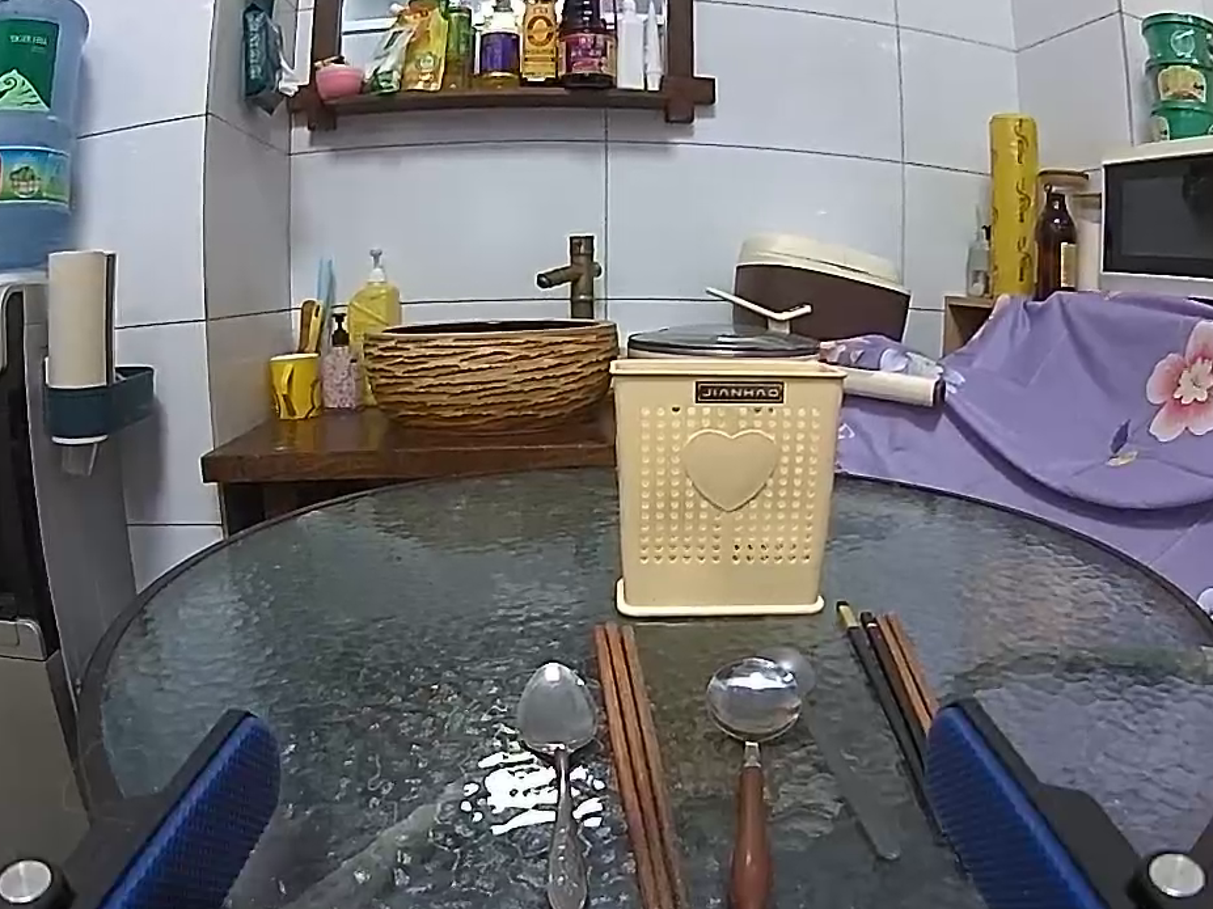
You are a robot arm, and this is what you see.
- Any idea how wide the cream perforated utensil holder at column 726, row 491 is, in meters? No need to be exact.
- 0.13 m.
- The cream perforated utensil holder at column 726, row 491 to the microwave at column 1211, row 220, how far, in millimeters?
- 942 mm.
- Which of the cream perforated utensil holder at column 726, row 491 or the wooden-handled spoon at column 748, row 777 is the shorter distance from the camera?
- The wooden-handled spoon.
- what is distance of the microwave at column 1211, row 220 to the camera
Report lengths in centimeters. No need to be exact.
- 85 cm.
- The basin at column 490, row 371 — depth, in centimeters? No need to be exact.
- 105 cm.
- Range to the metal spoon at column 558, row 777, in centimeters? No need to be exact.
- 33 cm.
